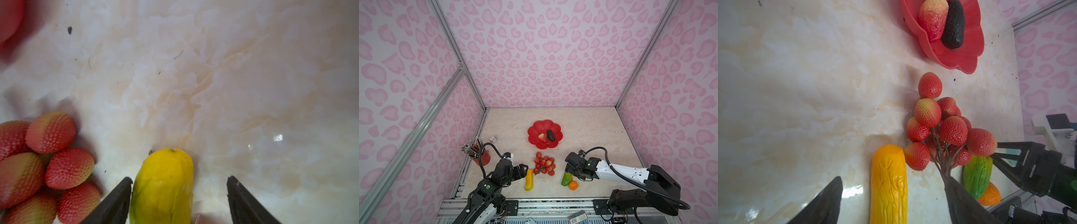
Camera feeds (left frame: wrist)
The lateral offset of the green-yellow papaya at [163, 186] from the gripper fingertips is 0.4 inches to the left.
